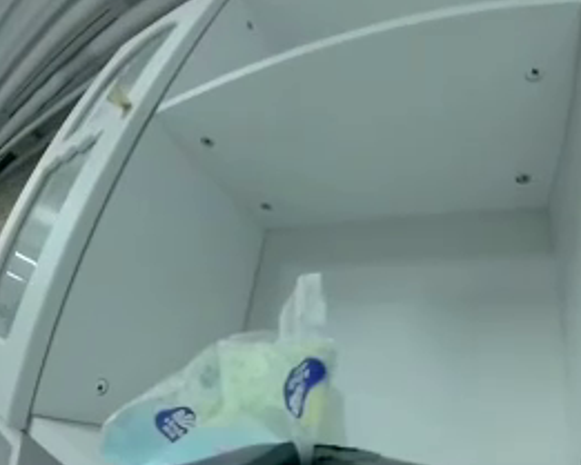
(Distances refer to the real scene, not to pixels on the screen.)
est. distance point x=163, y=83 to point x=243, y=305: 294 millimeters
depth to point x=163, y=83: 358 millimeters
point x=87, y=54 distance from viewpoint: 1336 millimeters
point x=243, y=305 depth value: 449 millimeters
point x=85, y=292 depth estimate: 260 millimeters
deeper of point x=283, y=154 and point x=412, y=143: point x=283, y=154
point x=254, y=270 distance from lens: 479 millimeters
